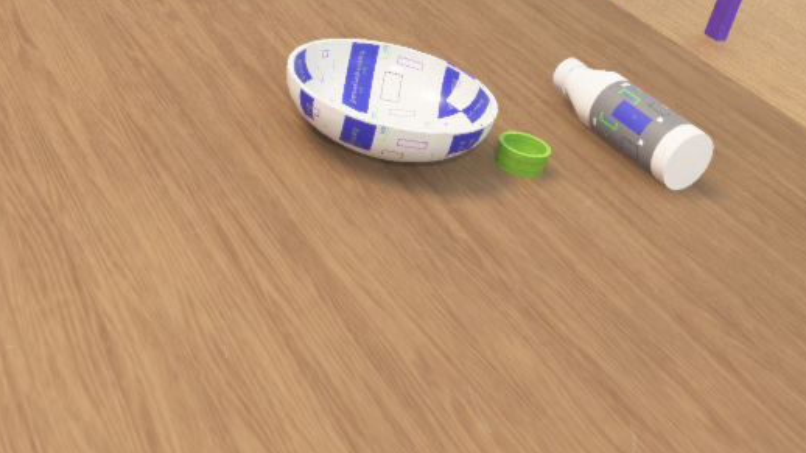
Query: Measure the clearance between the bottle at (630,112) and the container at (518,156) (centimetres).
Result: 7.7 centimetres
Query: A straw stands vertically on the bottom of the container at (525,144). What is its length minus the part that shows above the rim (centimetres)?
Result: 1.6 centimetres
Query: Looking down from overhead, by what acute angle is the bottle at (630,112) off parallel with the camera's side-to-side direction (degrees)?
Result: 59°
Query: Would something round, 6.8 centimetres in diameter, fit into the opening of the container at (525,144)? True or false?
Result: false
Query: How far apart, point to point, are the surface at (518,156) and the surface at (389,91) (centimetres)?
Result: 12.1 centimetres
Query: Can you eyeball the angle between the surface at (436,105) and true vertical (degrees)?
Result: 52°
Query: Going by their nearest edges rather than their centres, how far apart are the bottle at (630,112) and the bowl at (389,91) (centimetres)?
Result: 11.1 centimetres
